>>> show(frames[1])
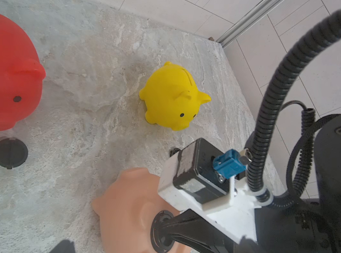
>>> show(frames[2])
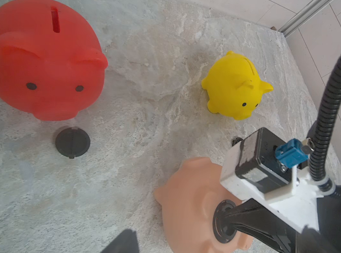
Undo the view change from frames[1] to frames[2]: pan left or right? right
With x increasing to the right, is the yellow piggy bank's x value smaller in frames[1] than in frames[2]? yes
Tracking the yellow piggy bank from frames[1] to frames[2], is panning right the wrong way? no
